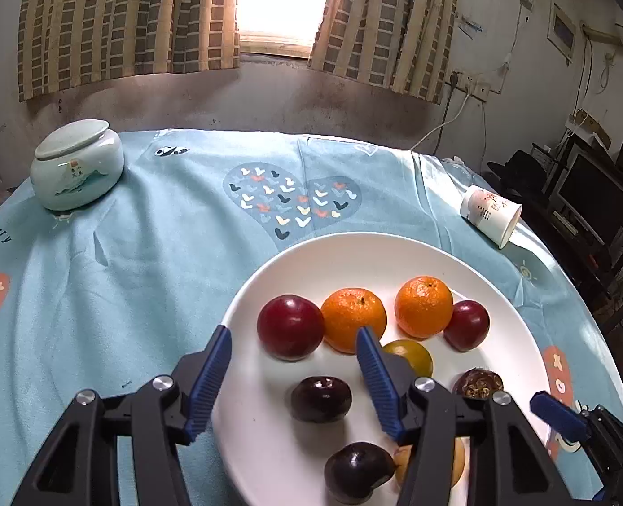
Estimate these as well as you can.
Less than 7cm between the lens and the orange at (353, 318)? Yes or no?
No.

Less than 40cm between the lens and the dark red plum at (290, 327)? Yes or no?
Yes.

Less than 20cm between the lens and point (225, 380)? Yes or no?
Yes.

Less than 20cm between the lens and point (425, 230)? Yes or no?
No.

